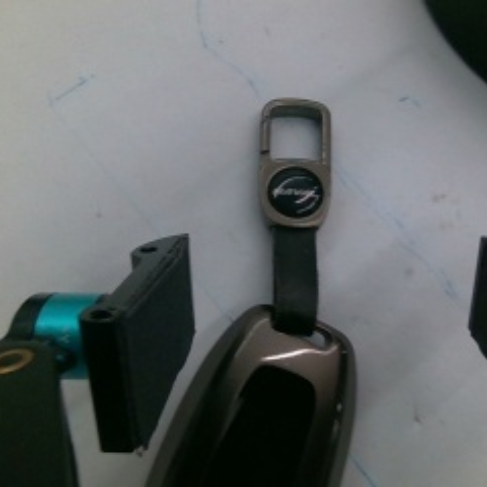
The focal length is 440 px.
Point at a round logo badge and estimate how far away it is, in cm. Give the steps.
Pixel: (295, 187)
Endpoints: (268, 192), (323, 192)
Apparent span = 323 - 268 = 55 px
Real span ≈ 1.6 cm
Distance = focal length · real span / apparent span = 440 · 1.6 / 55 = 12.8 cm
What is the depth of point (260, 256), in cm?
12.9
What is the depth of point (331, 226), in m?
0.13
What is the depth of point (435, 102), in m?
0.15
